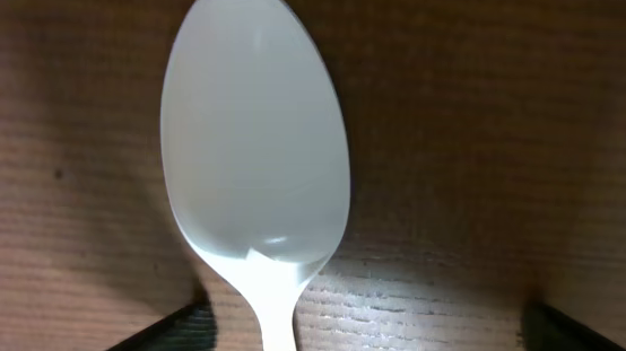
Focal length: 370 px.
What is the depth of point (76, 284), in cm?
9.1
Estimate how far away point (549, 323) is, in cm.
8.2
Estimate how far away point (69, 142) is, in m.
0.075
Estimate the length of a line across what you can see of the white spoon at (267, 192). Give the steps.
True size ≈ 4.0 cm
Endpoints: (169, 198), (350, 187)
Size in the image = √((350 - 169)² + (198 - 187)²) = 181 px
